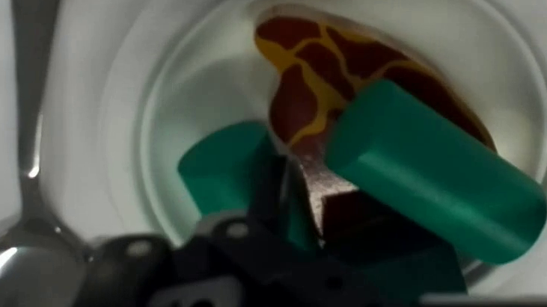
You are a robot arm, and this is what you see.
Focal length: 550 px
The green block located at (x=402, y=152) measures 28 mm across.
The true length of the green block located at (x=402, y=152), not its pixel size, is 64 mm.
